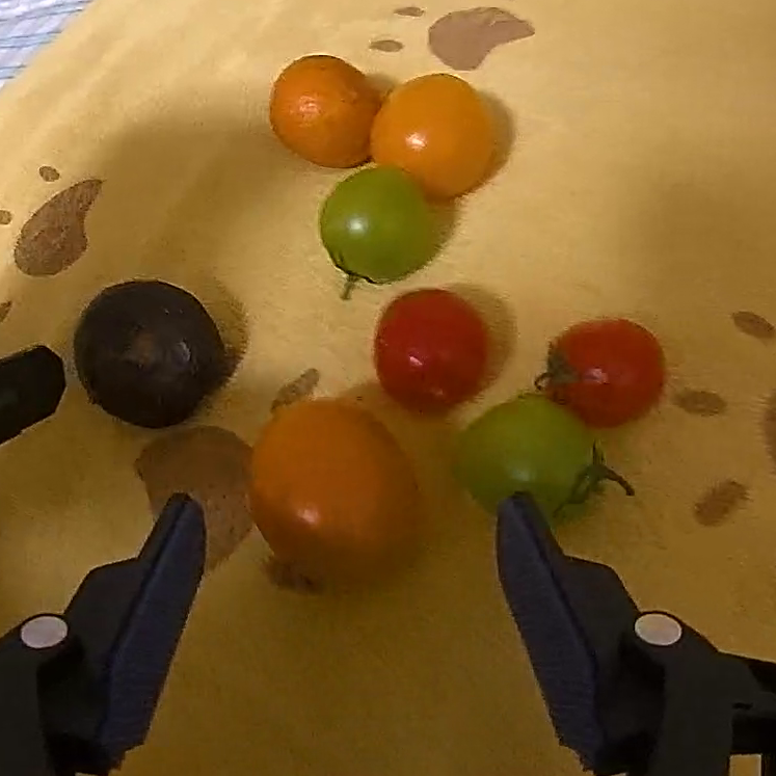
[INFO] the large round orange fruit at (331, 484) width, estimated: 35 millimeters
